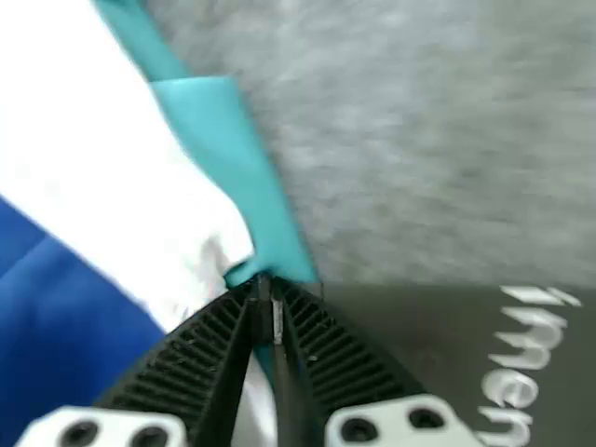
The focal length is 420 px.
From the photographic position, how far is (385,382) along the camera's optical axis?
85 mm

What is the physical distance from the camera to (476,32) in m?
0.124

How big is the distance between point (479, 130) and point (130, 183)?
108 mm

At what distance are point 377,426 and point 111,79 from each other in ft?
0.386

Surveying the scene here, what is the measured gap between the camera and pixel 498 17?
4.88 inches

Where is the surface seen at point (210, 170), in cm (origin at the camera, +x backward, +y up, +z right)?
(-13.0, 1.4, -2.3)

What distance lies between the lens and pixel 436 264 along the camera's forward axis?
133 millimetres

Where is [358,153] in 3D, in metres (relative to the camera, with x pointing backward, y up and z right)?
(-0.129, 0.020, 0.022)

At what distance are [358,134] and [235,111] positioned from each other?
0.038 m

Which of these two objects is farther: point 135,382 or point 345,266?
point 345,266

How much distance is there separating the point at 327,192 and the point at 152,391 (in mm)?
75

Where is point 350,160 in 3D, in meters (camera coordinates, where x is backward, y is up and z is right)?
(-0.130, 0.018, 0.019)

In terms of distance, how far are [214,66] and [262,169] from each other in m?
0.035

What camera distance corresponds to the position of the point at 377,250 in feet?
0.438

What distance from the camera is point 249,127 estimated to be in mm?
129

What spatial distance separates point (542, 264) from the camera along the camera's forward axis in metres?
0.133

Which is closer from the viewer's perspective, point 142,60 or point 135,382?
point 135,382

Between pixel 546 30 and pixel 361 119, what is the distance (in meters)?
0.060

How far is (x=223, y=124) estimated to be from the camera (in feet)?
0.418

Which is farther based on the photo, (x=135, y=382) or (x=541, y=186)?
(x=541, y=186)

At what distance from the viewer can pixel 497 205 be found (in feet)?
0.433
